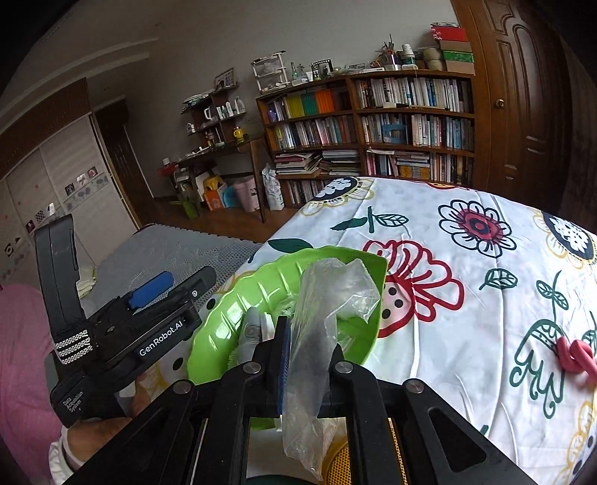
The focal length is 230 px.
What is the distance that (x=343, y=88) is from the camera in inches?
48.23

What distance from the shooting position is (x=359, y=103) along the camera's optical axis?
1.233 m

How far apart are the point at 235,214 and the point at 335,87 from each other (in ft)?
5.261

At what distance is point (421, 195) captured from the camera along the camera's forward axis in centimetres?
39.9

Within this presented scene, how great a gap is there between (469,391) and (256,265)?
13.16 inches

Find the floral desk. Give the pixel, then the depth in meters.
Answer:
[466, 317], 0.201 meters

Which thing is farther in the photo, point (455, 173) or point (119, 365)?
point (455, 173)

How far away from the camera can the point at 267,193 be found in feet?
6.762

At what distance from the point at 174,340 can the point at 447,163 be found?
1635mm

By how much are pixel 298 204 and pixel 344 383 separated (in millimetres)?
2128

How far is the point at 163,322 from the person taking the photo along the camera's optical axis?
11.4 centimetres

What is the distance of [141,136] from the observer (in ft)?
10.033

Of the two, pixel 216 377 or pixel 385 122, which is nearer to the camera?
pixel 216 377

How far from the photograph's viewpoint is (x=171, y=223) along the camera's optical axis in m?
2.672

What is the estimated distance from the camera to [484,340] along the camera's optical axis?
17.4 cm

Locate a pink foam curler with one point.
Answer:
[574,356]

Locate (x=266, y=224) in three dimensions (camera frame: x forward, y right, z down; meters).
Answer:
(2.001, -0.298, -0.341)

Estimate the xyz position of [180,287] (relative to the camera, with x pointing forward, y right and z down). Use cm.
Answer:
(15.7, -9.1, 1.8)
